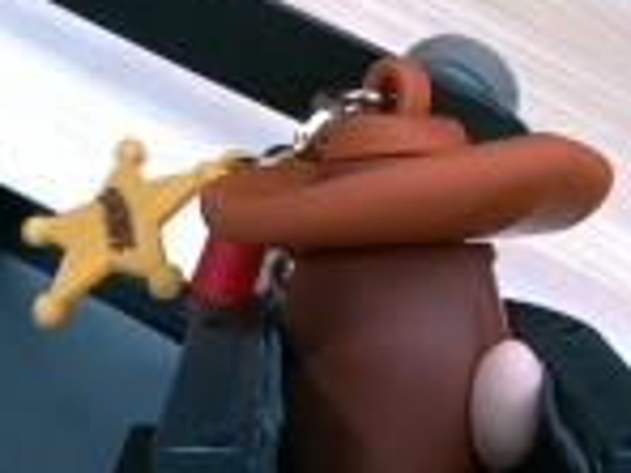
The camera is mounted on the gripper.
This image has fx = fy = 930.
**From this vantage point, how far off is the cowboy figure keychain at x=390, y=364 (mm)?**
89 millimeters

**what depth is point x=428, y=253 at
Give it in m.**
0.092 meters

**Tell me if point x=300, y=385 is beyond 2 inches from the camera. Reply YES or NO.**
YES

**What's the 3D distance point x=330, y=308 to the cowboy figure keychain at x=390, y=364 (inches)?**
0.3 inches

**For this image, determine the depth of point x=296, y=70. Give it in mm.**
147 millimeters

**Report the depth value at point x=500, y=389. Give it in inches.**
3.5 inches

